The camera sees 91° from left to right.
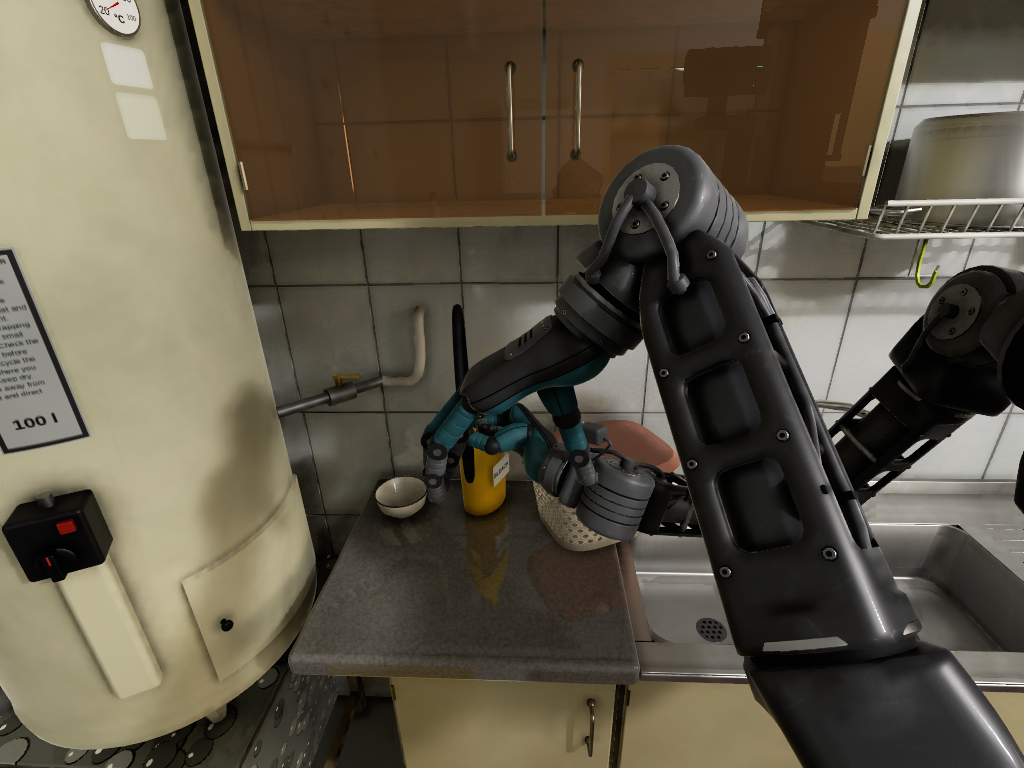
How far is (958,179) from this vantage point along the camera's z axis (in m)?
0.73

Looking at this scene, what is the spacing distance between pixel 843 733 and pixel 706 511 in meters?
0.09

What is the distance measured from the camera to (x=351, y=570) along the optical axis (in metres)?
0.96

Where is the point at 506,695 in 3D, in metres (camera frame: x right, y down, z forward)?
(-0.009, 0.528, 0.849)

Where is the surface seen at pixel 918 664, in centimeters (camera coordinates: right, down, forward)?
(14.6, 10.1, 18.0)

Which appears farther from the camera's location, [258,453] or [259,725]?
[259,725]

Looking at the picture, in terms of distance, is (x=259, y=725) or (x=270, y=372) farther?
(x=270, y=372)

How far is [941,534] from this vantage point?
1.08 meters

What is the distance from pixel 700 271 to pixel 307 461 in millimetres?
1176

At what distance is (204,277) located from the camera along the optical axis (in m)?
0.73

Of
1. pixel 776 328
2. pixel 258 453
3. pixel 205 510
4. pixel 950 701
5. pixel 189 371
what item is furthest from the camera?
pixel 258 453

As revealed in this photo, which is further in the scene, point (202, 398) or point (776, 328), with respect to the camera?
point (202, 398)

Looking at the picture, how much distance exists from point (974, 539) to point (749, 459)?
1.21m

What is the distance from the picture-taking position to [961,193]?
2.386ft

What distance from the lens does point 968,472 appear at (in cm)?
116.0

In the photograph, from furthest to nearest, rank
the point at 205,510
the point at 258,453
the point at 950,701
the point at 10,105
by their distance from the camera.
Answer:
the point at 258,453 > the point at 205,510 > the point at 10,105 > the point at 950,701

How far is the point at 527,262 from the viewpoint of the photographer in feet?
3.33

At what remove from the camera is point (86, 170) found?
0.58m

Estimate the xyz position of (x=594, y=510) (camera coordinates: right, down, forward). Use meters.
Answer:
(0.089, 0.136, 0.538)

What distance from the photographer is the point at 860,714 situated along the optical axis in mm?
180

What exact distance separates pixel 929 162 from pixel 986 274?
379mm

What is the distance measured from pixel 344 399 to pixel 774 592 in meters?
0.97

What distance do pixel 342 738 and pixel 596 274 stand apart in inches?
62.30
